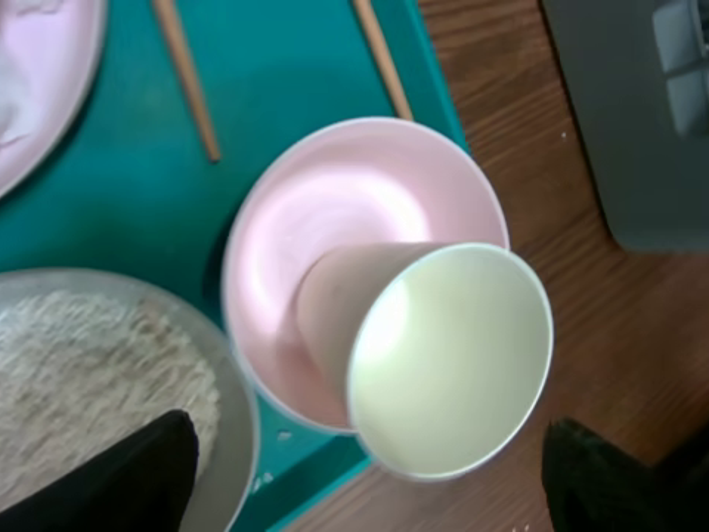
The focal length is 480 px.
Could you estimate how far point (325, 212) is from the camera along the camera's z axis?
0.671 ft

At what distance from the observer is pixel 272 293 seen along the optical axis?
7.94 inches

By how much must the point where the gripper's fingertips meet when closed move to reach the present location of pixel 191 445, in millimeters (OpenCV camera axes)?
(-35, 2, 1)

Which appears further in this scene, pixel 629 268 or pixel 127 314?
pixel 629 268

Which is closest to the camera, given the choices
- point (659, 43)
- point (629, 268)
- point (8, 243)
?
point (8, 243)

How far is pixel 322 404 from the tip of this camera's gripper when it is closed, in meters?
0.096

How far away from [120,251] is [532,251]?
0.210 m

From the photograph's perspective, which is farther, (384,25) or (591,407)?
(591,407)

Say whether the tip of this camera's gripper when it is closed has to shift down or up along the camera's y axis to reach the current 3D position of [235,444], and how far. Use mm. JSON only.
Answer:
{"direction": "down", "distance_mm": 36}

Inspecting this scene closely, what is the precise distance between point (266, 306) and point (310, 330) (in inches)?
1.06

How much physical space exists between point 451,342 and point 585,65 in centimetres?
17.1

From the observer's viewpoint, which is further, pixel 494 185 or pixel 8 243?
pixel 494 185

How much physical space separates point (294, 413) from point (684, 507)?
0.134 m

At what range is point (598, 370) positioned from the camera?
304 mm

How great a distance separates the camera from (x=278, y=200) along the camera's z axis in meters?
0.195

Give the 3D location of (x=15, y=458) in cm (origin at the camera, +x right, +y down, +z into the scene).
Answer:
(-12.5, 7.1, 18.0)

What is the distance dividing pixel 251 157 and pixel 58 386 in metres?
0.115

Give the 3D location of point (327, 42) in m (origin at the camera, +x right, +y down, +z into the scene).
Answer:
(-0.012, -0.099, 0.212)

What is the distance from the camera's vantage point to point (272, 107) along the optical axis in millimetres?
206

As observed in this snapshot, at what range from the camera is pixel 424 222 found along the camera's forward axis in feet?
0.732

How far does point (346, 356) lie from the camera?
14.0cm

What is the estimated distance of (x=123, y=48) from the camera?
0.183 meters

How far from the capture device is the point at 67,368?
0.590ft

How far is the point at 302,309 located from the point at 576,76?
19.8cm

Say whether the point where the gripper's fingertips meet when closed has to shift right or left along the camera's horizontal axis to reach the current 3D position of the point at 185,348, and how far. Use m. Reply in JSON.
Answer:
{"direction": "left", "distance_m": 0.069}

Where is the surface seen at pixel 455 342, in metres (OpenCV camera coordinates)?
(0.042, 0.031, 0.196)

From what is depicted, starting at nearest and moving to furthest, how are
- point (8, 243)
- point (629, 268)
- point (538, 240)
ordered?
1. point (8, 243)
2. point (538, 240)
3. point (629, 268)
